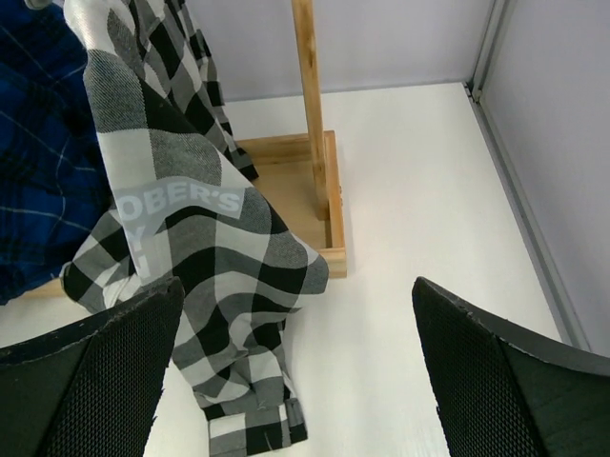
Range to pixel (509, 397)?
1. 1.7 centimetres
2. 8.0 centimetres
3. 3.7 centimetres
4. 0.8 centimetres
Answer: 2
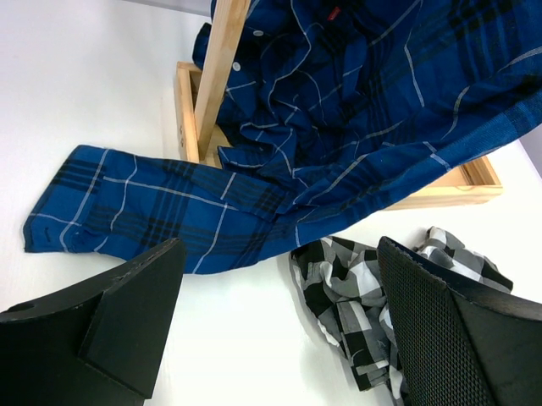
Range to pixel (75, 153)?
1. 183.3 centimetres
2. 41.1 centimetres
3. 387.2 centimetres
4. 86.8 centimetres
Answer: 2
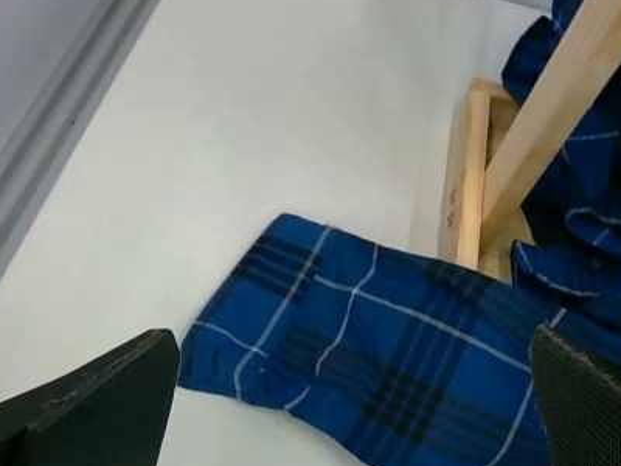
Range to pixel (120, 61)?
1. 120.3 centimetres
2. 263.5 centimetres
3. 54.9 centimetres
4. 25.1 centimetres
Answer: 3
